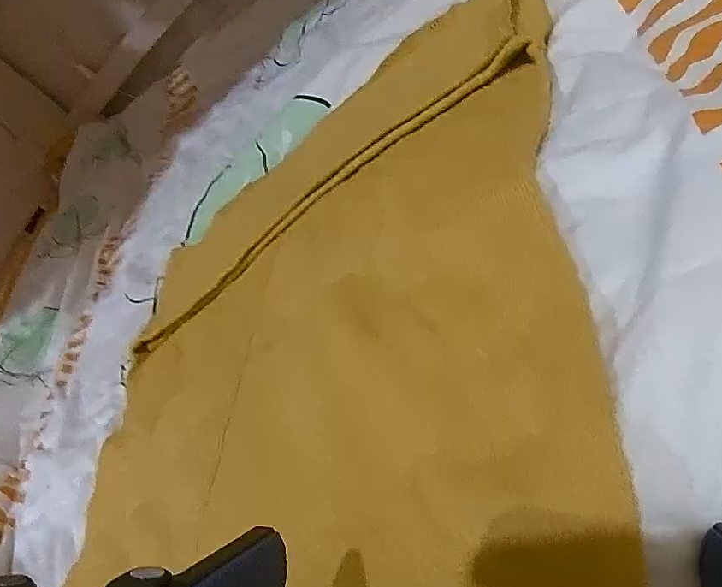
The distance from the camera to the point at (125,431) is 41.7 centimeters.
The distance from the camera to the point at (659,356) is 13.7 centimeters.
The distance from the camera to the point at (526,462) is 14.5 centimeters.
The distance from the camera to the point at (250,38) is 108.7 centimeters.
